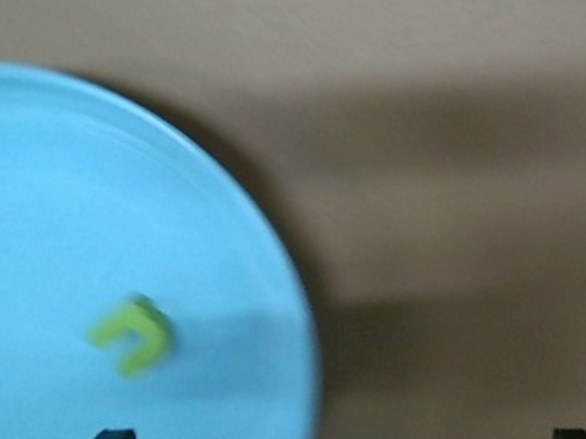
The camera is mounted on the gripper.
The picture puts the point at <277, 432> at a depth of 25 centimeters.
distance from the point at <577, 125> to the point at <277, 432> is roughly 15 centimeters
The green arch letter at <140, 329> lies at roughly 26 centimeters from the camera.
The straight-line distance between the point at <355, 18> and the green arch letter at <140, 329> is 13 centimeters.
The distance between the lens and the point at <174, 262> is 25 centimeters.
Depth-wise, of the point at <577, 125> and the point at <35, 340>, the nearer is the point at <577, 125>.
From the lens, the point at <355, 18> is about 22 centimeters away.
